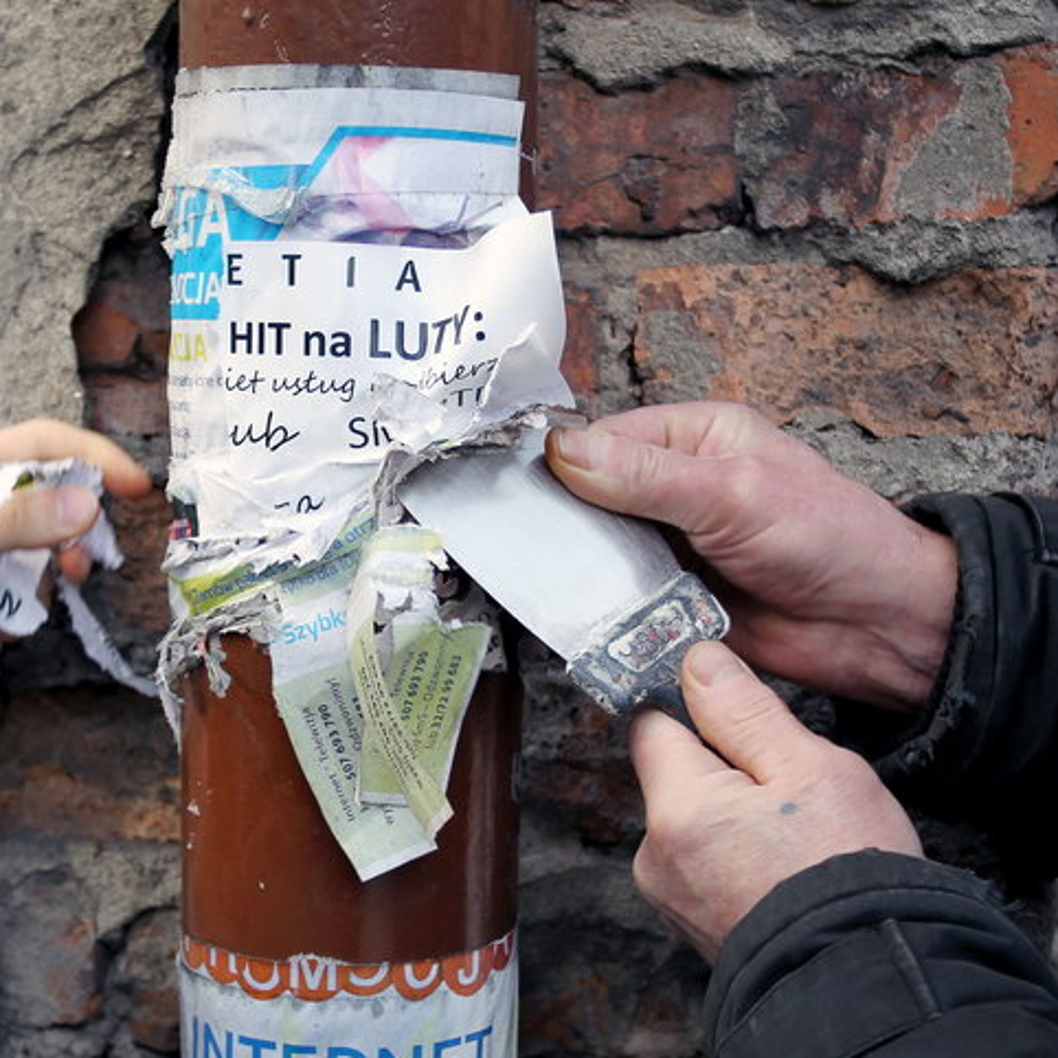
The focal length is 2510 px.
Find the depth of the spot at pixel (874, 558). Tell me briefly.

Estimated at 125.2 cm.

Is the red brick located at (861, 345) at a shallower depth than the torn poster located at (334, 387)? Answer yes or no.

No

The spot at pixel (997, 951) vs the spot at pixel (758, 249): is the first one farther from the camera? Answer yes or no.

No

